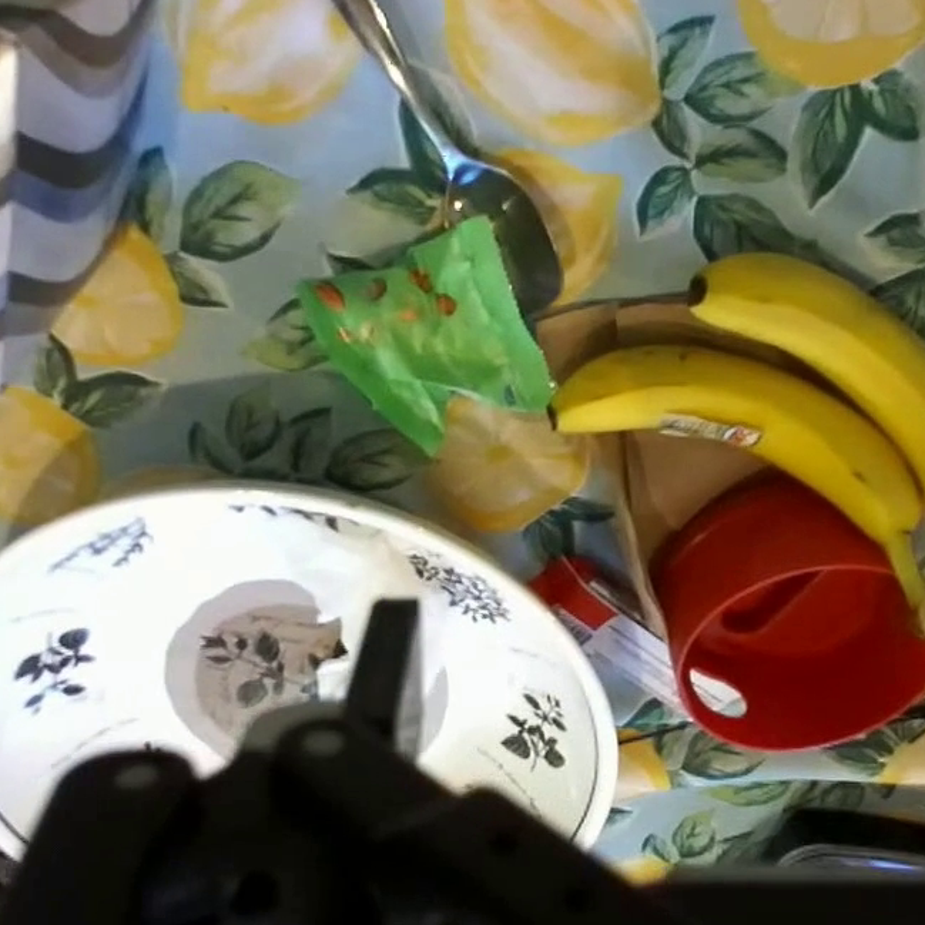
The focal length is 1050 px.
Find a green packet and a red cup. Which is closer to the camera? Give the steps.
Green packet: pixel (415, 322), depth ≈ 41.6 cm
Red cup: pixel (788, 636), depth ≈ 53.2 cm
Compare the depths: 41.6 < 53.2
Closer: green packet
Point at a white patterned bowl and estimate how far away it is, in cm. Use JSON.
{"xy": [130, 636], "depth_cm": 54.1}
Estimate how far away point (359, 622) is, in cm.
46.5
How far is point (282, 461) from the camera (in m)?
0.494
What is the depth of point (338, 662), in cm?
54.2
